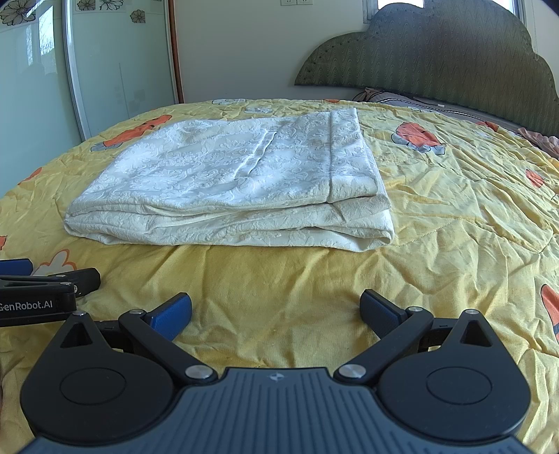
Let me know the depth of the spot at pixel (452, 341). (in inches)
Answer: The camera is 2.4 inches from the spot at pixel (452, 341).
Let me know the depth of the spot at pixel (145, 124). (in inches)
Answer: The camera is 21.4 inches from the spot at pixel (145, 124).
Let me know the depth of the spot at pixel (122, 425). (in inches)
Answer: The camera is 1.3 inches from the spot at pixel (122, 425).
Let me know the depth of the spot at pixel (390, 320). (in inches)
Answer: The camera is 3.9 inches from the spot at pixel (390, 320).
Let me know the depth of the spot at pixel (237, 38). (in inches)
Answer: The camera is 47.3 inches from the spot at pixel (237, 38).
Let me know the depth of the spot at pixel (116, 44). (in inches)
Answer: The camera is 32.3 inches from the spot at pixel (116, 44).
